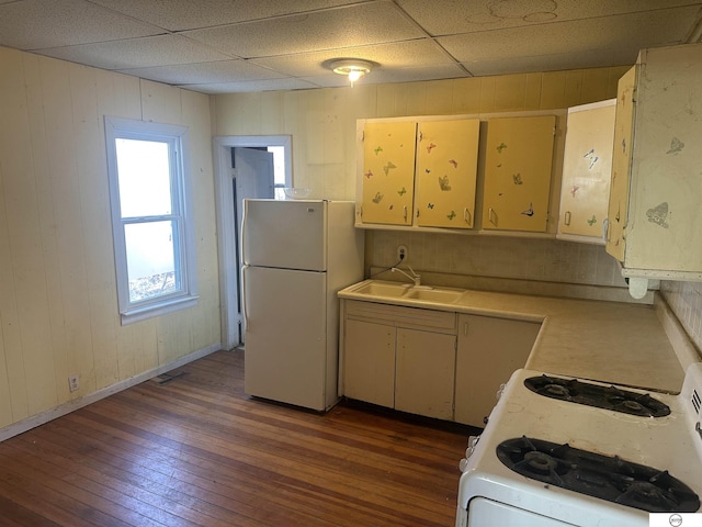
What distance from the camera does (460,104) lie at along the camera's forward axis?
3.42m

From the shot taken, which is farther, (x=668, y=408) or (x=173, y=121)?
(x=173, y=121)

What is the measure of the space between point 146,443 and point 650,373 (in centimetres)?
286

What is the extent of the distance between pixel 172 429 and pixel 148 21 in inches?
98.1

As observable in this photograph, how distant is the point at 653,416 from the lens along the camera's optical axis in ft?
4.89

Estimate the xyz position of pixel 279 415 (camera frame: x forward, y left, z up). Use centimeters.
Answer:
(343, 53, -111)

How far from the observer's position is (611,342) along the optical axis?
2305 mm

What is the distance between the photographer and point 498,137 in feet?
9.95

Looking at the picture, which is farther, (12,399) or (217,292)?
(217,292)

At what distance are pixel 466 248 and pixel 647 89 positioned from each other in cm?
222

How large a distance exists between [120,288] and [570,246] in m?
3.32

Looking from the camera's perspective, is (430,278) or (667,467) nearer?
(667,467)

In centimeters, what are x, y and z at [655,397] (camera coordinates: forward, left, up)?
(163, -106, -47)

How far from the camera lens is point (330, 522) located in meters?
2.32

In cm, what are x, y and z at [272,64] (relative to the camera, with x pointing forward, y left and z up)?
(308, 51, 130)

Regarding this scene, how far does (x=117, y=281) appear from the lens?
3.58 metres

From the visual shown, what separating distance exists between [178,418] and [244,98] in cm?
273

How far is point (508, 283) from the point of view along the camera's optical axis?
344 cm

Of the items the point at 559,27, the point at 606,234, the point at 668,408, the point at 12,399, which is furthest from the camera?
the point at 12,399

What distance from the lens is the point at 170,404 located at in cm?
355

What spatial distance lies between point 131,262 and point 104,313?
46 cm

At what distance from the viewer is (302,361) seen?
3.44m

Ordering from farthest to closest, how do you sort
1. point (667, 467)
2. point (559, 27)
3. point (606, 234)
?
1. point (559, 27)
2. point (606, 234)
3. point (667, 467)
